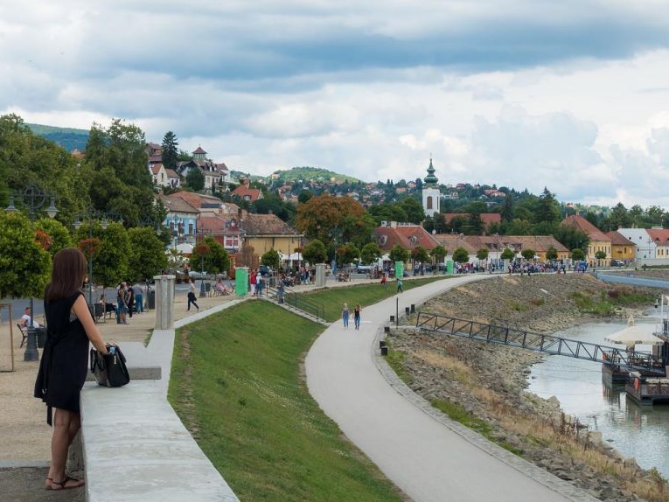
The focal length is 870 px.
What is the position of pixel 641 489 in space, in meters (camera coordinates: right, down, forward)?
(6.58, 5.11, 18.59)

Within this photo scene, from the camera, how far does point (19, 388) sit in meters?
16.6

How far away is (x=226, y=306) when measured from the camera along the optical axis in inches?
1501

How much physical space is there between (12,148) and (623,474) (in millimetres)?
51731

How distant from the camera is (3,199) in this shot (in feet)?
188

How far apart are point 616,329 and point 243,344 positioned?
142ft

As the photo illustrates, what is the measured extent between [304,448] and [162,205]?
62.1 meters

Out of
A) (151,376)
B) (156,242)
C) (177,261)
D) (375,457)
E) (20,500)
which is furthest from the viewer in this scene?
(177,261)

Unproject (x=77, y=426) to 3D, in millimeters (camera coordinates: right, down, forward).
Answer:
(-2377, 1622, 8158)

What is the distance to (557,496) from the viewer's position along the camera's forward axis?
1470 cm

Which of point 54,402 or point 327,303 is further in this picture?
point 327,303

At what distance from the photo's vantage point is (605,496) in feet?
53.2

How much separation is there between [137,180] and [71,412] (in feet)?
212

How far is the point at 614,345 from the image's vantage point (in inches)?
2028

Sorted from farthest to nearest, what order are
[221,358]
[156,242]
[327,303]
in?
1. [327,303]
2. [156,242]
3. [221,358]

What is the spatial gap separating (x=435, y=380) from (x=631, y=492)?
12.0 metres

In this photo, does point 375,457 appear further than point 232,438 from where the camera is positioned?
Yes

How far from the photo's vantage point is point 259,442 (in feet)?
47.6

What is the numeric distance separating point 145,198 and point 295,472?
59241 mm

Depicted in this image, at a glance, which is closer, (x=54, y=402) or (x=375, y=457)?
(x=54, y=402)

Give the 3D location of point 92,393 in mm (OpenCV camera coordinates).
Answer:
(-2482, 1457, 9036)

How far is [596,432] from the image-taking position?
26.9m

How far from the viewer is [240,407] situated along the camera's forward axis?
1778cm
